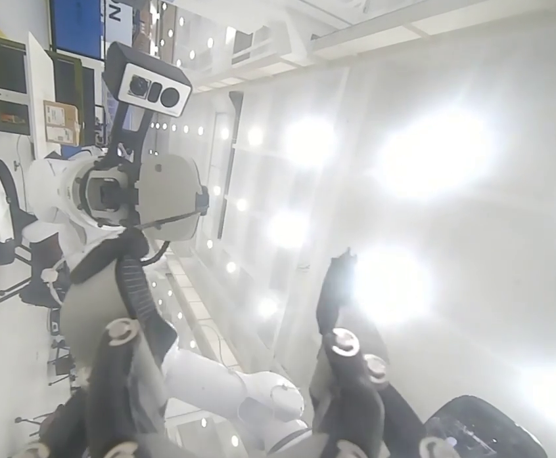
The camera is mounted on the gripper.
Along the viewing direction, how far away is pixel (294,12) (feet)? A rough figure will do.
Roughly 21 feet.
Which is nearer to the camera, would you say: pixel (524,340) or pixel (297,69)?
Pixel (524,340).
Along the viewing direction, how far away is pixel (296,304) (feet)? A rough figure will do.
Roughly 20 feet.
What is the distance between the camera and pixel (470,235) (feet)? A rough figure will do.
Roughly 14 feet.
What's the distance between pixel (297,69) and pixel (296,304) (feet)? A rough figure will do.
Roughly 16 feet.
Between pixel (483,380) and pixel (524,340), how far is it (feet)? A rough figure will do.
Roughly 2 feet.
